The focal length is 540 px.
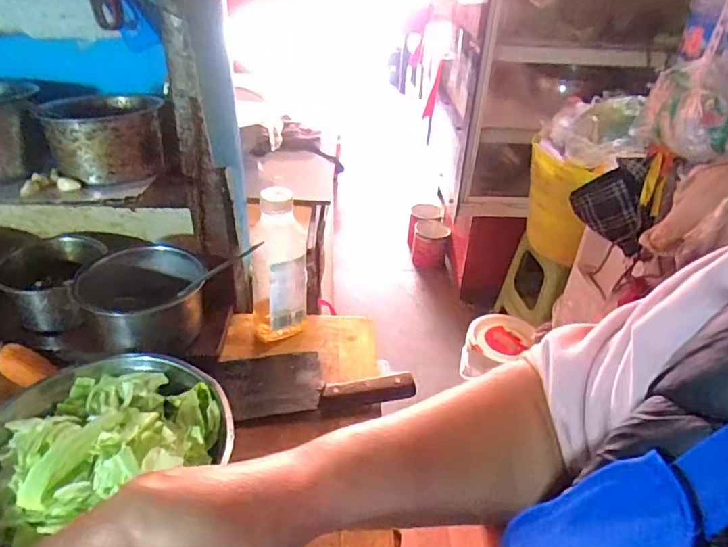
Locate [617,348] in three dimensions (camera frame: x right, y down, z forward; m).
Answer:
(0.138, 0.041, 0.295)

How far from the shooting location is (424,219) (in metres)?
2.345

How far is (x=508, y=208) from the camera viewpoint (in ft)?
5.980

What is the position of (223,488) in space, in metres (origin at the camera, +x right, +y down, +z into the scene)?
(-0.063, 0.097, 0.242)

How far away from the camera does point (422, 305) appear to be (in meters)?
2.036

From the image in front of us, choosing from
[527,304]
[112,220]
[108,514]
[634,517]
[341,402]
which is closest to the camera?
[634,517]

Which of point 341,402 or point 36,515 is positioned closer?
point 36,515

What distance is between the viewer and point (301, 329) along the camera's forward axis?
0.745 m

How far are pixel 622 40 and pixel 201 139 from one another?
1.461 m

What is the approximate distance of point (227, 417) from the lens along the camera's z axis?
21.78 inches

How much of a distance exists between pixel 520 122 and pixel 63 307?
1.462m

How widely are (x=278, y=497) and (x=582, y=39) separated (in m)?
1.722

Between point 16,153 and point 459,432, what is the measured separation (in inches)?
22.30

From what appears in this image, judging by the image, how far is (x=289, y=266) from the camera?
2.214 ft

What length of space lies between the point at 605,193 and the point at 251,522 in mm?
1085

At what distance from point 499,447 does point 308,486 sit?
134 millimetres

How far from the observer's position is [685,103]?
1.011 m

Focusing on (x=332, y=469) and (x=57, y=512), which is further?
(x=57, y=512)

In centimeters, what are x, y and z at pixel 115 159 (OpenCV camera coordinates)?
(-26.5, -12.2, 57.6)

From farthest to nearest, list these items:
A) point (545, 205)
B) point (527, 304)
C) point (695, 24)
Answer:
point (527, 304) > point (545, 205) > point (695, 24)

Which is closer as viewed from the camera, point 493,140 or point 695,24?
point 695,24

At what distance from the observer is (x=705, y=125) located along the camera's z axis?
0.965 metres

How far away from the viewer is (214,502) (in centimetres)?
23.5
